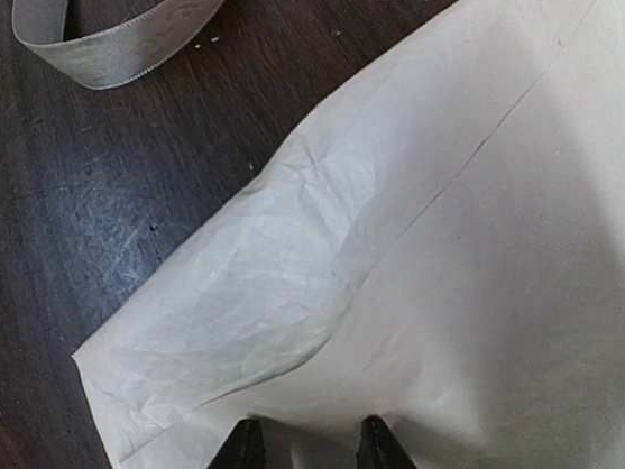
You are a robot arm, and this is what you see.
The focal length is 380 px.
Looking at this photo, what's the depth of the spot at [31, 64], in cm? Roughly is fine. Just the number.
10
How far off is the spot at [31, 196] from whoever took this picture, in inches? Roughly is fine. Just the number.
4
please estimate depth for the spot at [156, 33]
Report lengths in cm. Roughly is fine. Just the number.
9
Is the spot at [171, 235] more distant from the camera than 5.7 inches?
no
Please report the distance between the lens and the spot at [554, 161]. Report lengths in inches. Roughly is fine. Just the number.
3
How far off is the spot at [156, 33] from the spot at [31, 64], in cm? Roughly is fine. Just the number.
6
